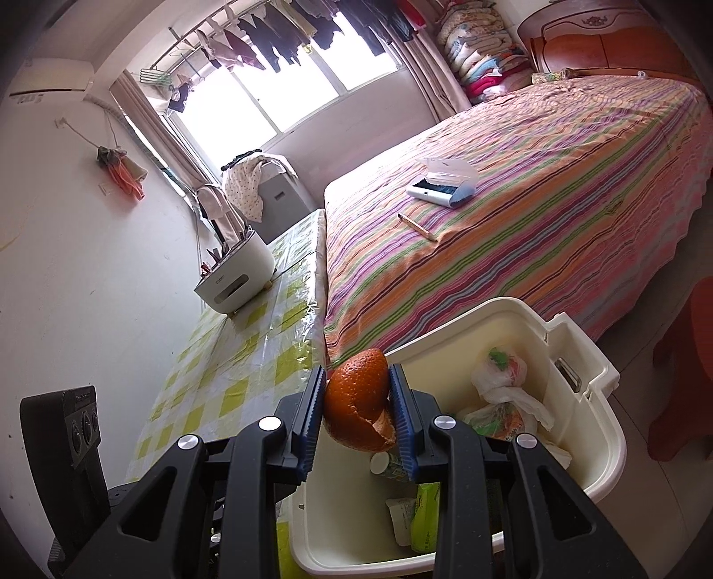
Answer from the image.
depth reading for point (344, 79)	2089 mm
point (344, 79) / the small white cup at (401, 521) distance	3126 mm
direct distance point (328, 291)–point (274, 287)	201 mm
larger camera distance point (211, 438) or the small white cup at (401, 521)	Point (211, 438)
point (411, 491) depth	265 mm
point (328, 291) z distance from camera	461 mm
